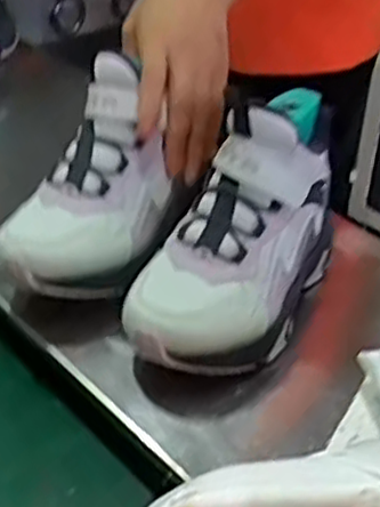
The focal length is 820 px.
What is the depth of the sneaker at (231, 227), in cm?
55.0
